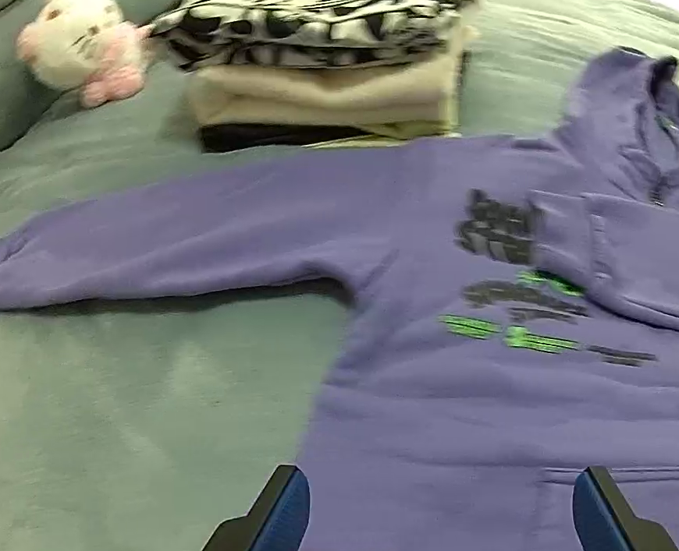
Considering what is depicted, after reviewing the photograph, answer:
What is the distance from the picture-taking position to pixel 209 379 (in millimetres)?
279

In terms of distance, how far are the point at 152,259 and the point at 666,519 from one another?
1.195ft

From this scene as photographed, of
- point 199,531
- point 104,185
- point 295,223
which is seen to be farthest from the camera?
point 104,185

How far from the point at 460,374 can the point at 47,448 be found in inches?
10.21

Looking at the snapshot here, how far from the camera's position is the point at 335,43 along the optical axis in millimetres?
382

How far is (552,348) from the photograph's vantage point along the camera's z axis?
0.874ft

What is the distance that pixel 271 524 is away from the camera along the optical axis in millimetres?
88

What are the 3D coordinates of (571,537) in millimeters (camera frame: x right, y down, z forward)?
(106, 122, 181)

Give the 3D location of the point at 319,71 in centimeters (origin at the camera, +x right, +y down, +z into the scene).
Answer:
(-2.5, -19.0, 42.0)

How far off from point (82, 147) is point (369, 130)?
34.3cm

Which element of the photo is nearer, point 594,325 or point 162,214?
point 594,325

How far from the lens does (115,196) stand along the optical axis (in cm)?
41.9

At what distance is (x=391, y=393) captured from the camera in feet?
0.835

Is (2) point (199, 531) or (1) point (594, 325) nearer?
(2) point (199, 531)

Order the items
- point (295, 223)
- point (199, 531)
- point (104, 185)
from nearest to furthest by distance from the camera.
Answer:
point (199, 531)
point (295, 223)
point (104, 185)

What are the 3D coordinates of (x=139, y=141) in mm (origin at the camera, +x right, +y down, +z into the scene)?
(-229, -155, 497)

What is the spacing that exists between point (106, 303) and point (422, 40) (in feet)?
1.064

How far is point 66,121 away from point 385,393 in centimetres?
59.0

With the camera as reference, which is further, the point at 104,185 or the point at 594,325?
the point at 104,185

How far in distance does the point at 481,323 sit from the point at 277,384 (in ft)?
0.420

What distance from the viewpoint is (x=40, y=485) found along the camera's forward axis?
229mm

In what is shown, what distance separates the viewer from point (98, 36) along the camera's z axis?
1.744 feet

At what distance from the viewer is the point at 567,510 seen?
192 millimetres
